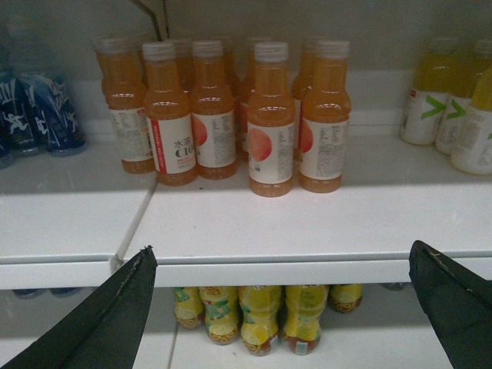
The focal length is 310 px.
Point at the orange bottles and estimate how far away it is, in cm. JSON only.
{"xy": [270, 123], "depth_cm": 38.2}
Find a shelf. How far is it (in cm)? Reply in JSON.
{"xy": [307, 222], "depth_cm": 38.7}
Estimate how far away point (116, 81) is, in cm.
43.3
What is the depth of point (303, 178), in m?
0.45
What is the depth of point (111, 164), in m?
0.52
